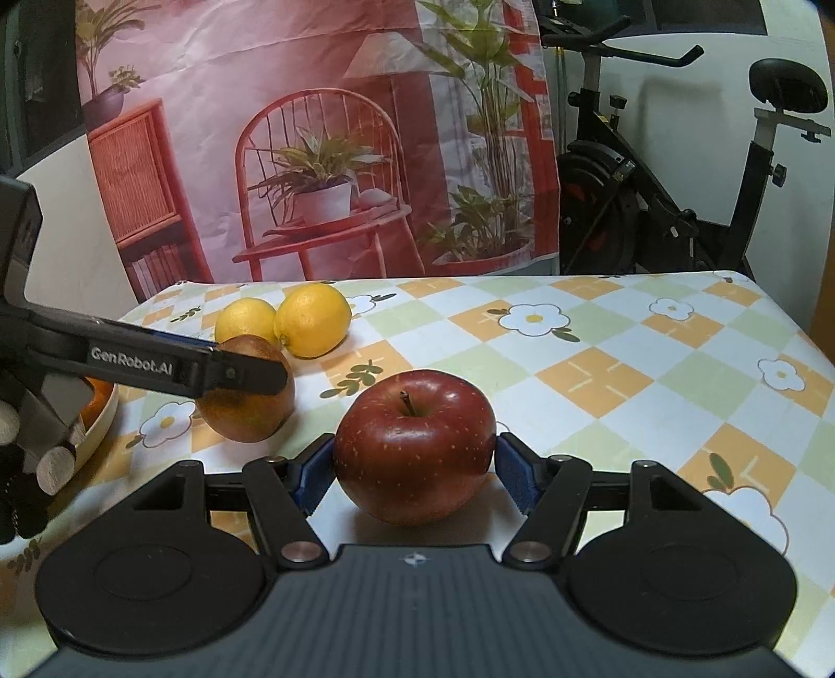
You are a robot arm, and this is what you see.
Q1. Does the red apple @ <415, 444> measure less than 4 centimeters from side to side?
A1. No

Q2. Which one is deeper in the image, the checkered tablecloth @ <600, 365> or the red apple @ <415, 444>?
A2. Looks like the checkered tablecloth.

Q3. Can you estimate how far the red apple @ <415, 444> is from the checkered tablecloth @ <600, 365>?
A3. Just about 17.0 centimeters.

